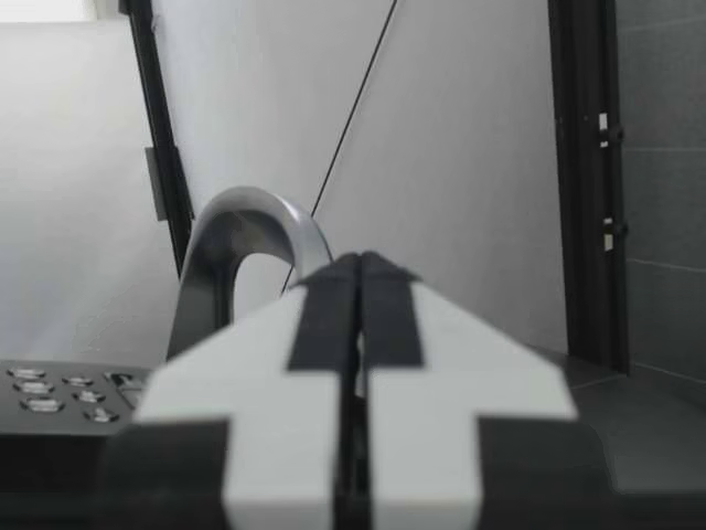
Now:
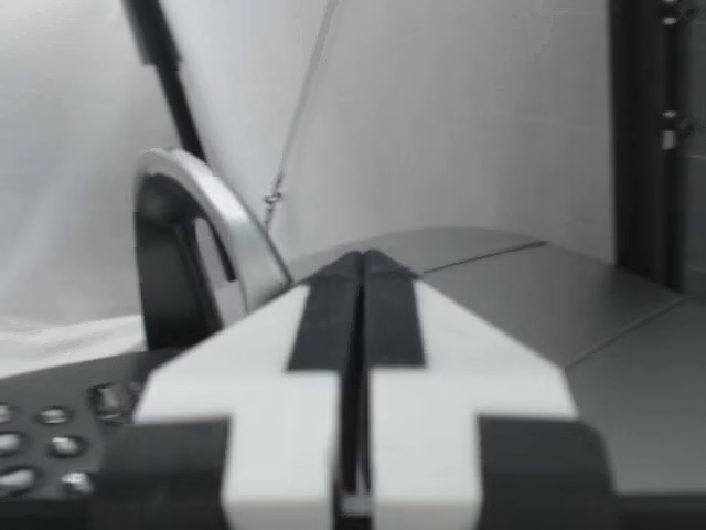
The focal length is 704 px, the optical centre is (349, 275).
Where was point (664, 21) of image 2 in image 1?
[601, 145]
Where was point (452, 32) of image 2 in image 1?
[435, 174]
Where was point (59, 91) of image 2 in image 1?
[78, 236]
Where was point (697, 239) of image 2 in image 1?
[640, 335]
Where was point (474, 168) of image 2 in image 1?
[451, 292]
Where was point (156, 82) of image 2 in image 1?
[168, 235]
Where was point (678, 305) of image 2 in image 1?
[622, 378]
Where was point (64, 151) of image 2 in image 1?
[72, 291]
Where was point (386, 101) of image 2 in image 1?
[376, 238]
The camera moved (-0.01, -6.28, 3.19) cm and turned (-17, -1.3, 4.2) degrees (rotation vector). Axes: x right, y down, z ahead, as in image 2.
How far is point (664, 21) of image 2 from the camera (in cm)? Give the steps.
In image 1: (601, 145)
Lens distortion: small
With the camera's turn undone = (601, 145) rotated by (17, 1.3, -4.2) degrees = (629, -115)
Shift in y = -115 - 21 = -136 px
Pixels from centre = -115 - 275 = -390 px
Depth = (focal length × move down - pixels from centre × move ahead) / shift = (704 × (-6.28) - (-390) × 3.19) / (-136) = (-4421.12 - (-1244.1)) / (-136) = -3177.02 / (-136) = 23.4 cm
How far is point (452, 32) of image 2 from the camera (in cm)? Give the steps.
In image 1: (435, 174)
Lens distortion: small
With the camera's turn undone = (435, 174) rotated by (17, 1.3, -4.2) degrees = (444, -64)
Shift in y = -64 - 32 = -96 px
Pixels from centre = -64 - 275 = -339 px
Depth = (focal length × move down - pixels from centre × move ahead) / shift = (704 × (-6.28) - (-339) × 3.19) / (-96) = (-4421.12 - (-1081.41)) / (-96) = -3339.71 / (-96) = 34.8 cm
